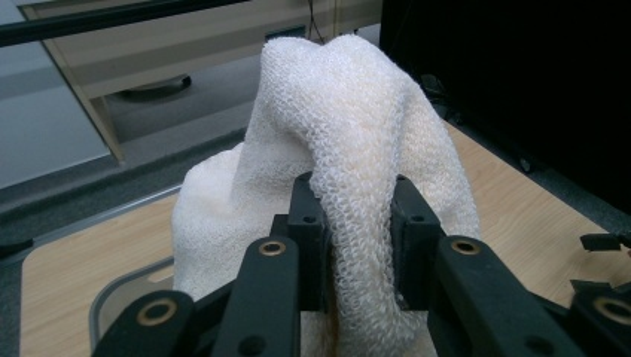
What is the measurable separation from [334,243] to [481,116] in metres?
1.64

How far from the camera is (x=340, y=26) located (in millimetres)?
1678

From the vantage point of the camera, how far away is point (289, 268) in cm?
6.5

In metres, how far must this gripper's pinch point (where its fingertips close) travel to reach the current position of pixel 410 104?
0.04

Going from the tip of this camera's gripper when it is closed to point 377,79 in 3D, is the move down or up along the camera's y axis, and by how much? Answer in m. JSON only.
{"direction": "up", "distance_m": 0.038}

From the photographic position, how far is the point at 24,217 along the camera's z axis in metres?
1.27

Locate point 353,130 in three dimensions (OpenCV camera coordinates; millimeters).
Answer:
(11, -14, 91)

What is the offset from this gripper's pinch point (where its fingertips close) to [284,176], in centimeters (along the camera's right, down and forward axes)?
(-2.2, -0.8, 2.0)

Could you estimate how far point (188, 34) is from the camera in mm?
1316

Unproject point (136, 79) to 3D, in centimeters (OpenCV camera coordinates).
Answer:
(-73.6, -40.7, 131.5)

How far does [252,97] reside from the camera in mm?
1841

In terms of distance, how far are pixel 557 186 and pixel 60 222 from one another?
198.4 centimetres

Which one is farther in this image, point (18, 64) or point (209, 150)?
point (209, 150)

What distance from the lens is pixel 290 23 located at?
1519mm

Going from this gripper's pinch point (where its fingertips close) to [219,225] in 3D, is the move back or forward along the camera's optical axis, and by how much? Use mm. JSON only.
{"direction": "forward", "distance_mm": 44}

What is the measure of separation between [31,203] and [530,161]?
2.08 metres

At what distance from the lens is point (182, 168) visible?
1449 mm

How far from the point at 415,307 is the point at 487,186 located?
57.5 centimetres

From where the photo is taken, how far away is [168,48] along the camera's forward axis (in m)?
1.31

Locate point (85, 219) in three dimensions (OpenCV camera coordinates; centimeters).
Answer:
(-90.4, 16.0, 125.9)

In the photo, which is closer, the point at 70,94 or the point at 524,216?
the point at 524,216

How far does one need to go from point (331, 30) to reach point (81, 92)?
3.802 feet

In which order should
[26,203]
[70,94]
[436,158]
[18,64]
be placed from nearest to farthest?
1. [436,158]
2. [18,64]
3. [70,94]
4. [26,203]

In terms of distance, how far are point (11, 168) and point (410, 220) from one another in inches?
67.12

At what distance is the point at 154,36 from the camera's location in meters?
1.25

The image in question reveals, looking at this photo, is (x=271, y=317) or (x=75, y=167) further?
(x=75, y=167)

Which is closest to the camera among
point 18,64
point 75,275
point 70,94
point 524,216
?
point 75,275
